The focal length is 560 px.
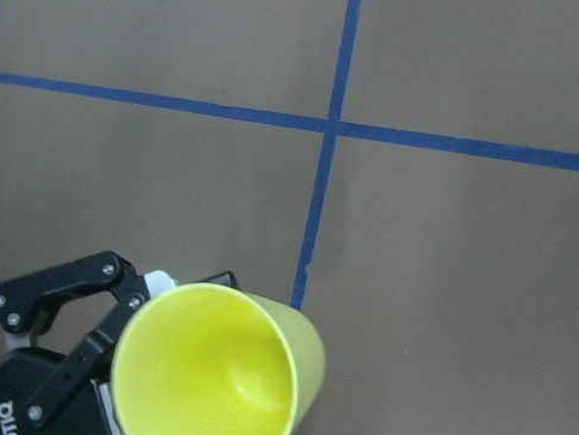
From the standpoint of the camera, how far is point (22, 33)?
554mm

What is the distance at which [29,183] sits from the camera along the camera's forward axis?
0.544m

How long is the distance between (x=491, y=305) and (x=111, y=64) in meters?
0.376

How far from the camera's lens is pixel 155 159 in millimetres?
474

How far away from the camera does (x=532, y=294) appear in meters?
0.337

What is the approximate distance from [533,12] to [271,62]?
0.185 meters

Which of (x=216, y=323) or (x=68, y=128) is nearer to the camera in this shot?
(x=216, y=323)

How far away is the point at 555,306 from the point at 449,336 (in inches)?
2.66

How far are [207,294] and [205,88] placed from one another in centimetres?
27.7

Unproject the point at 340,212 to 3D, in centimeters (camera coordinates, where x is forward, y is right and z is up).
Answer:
(39.6, 3.6, 0.3)

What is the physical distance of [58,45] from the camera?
53.0cm

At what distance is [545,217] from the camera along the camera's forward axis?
1.099 feet

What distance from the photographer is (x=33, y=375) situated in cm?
22.8

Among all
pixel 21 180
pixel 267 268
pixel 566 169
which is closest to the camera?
pixel 566 169

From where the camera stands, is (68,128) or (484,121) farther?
(68,128)

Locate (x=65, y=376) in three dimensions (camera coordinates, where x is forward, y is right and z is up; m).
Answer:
(0.220, -0.088, -0.063)

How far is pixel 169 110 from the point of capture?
1.539 feet

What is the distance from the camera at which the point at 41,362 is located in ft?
0.751

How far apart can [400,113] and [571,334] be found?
0.176 metres

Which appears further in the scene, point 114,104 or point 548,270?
point 114,104

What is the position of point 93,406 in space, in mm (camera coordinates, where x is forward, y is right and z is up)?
(224, -79, -76)

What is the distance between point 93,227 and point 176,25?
19.1 centimetres

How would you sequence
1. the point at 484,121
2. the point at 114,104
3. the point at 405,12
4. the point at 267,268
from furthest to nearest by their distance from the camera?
the point at 114,104, the point at 267,268, the point at 405,12, the point at 484,121
